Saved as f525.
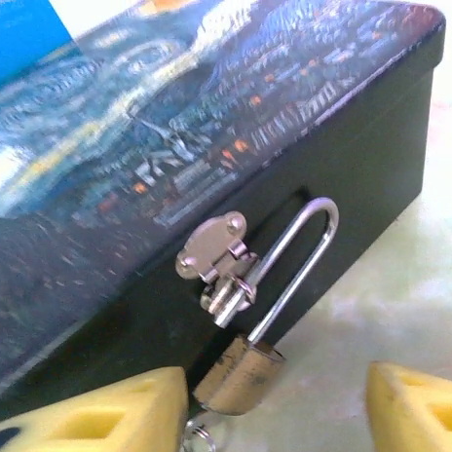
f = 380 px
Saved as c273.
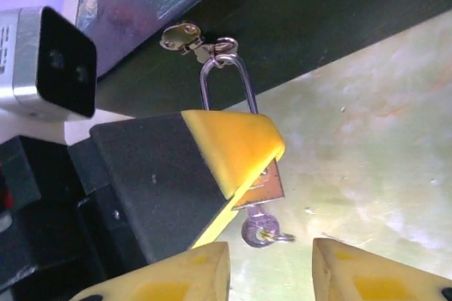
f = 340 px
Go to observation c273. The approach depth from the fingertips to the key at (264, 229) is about 4.1 centimetres.
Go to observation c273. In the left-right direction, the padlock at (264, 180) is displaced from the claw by 0.2 centimetres left.
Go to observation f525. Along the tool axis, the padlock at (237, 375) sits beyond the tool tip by 2.7 centimetres.
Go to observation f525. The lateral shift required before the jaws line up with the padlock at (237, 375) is 1.2 centimetres left.
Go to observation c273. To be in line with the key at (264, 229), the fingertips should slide 0.2 centimetres left.
